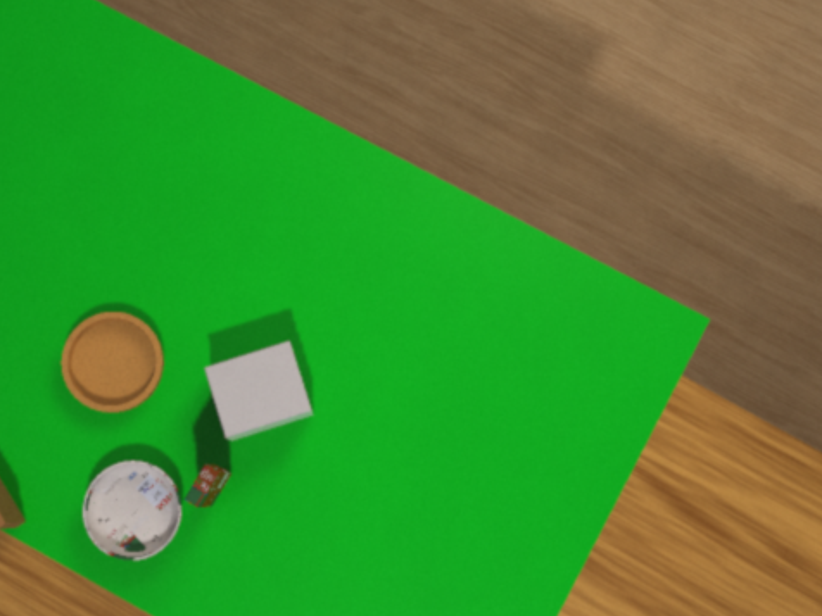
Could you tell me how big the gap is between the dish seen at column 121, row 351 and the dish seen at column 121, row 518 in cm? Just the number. 4
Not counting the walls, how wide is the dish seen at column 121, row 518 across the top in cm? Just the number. 7
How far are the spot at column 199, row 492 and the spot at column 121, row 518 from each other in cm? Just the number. 10
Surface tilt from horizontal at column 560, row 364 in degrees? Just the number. 0
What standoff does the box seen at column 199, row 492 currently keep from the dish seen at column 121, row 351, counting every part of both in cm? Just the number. 8
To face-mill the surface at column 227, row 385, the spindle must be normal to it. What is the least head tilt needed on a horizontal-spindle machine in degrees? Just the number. 90
